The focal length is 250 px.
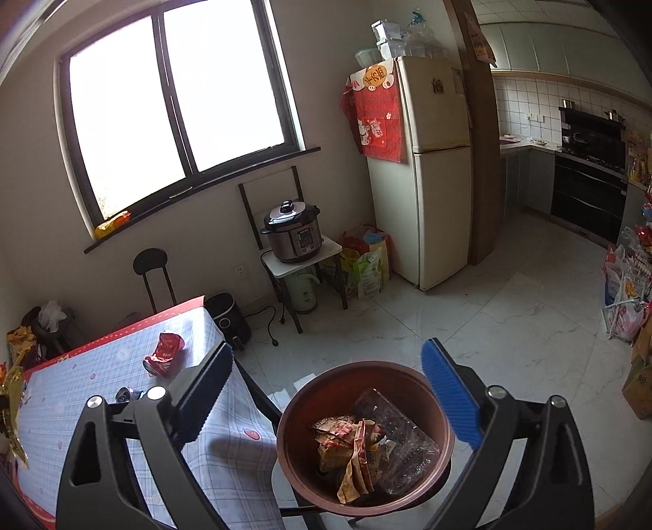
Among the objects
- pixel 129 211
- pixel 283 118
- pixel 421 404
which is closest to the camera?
pixel 421 404

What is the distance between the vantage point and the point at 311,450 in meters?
0.345

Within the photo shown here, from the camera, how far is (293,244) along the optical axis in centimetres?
120.9

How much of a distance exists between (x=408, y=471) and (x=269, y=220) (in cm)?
115.4

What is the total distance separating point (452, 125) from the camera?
3.444 feet

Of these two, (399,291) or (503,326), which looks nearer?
(503,326)

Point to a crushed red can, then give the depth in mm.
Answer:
(165, 353), 427 mm

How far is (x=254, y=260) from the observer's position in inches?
61.67

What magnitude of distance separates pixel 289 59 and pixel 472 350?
193.0 centimetres

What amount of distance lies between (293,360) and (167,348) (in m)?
0.933

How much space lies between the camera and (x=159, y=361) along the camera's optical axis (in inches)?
14.98

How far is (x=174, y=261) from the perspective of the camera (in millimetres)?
1303

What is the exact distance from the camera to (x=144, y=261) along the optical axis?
1.056 metres

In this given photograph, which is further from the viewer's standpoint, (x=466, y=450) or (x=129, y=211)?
(x=129, y=211)

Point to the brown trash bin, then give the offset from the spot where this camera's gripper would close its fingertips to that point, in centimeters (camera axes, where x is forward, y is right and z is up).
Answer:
(294,416), offset (21.9, -5.0, -19.3)

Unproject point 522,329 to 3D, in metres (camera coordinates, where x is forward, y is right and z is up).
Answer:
(1.057, 1.107, -0.325)

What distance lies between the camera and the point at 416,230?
1.327m

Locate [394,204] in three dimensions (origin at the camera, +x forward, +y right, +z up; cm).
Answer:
(141.0, 41.3, 39.4)

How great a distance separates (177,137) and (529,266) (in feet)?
8.368
